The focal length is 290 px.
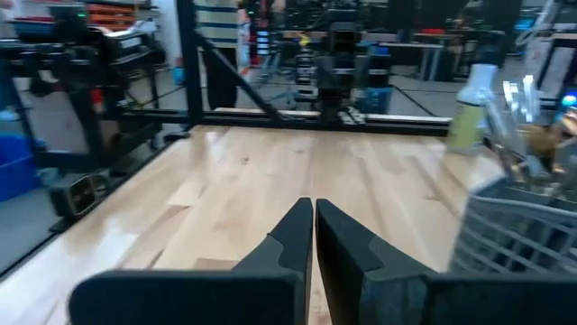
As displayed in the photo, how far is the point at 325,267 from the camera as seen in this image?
0.088 metres

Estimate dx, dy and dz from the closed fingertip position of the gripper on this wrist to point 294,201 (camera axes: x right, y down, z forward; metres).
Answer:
(0.001, 0.044, 0.344)

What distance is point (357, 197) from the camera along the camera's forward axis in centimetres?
46.9

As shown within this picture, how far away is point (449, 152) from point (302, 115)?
36.4 centimetres

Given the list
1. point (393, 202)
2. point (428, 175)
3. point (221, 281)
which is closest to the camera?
point (221, 281)

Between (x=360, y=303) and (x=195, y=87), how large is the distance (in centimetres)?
77.3

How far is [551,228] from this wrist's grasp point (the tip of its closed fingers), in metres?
0.176

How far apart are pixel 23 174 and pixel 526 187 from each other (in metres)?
2.502

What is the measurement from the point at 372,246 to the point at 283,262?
0.022 meters

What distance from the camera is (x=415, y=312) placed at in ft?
0.133

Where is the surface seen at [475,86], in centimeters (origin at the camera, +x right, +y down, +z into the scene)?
(38.1, -15.1, 58.9)

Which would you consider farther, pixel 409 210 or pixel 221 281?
pixel 409 210

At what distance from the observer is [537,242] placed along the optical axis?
0.630 ft

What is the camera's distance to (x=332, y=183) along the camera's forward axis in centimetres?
50.7

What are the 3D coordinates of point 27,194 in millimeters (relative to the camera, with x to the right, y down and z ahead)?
(-1611, 209, 1808)

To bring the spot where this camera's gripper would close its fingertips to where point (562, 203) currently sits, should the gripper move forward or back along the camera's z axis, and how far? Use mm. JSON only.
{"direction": "forward", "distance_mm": 97}

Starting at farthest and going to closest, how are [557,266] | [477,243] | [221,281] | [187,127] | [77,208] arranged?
[187,127] > [77,208] > [477,243] > [557,266] > [221,281]

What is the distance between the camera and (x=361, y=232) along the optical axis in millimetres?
77

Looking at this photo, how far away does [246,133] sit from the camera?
72.9 centimetres

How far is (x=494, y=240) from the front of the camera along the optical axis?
8.23 inches

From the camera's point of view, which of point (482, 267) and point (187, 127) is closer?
point (482, 267)

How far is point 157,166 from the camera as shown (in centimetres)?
54.9

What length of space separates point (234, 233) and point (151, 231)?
0.108 meters

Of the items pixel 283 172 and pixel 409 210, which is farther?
pixel 283 172

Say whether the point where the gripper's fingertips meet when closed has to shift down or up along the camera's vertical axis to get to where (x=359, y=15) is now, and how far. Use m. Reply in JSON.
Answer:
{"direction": "up", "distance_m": 0.304}

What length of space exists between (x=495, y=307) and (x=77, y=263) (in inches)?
15.78

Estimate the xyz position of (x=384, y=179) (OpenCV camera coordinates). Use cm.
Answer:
(17.5, 3.3, 52.6)
